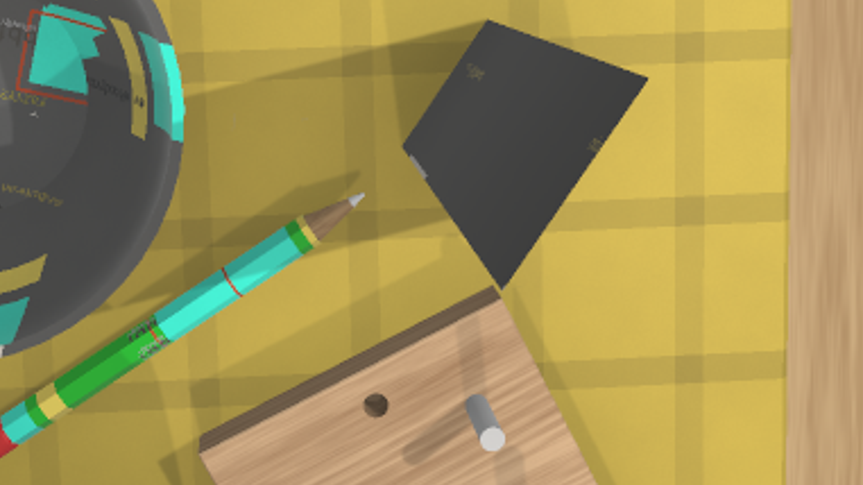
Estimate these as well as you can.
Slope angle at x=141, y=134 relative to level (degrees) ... 60
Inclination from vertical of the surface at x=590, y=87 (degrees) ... 0
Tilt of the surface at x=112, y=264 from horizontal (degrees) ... 73
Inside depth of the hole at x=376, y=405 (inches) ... 0.5
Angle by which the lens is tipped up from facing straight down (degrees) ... 15
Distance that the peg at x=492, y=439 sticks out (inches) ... 1.0
